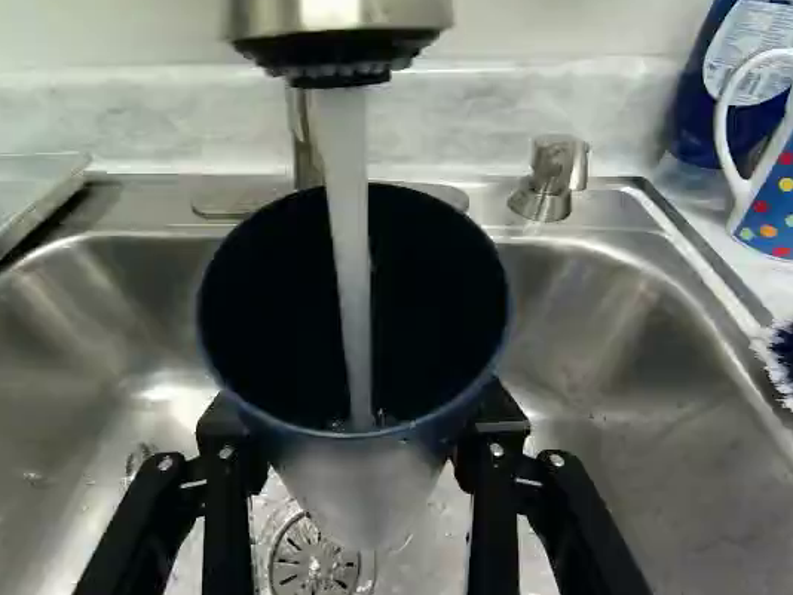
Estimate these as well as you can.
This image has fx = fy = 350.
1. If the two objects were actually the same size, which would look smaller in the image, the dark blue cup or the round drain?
the round drain
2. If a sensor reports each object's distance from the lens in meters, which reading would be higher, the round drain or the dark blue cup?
the round drain
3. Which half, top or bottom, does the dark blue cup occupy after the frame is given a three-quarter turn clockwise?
bottom
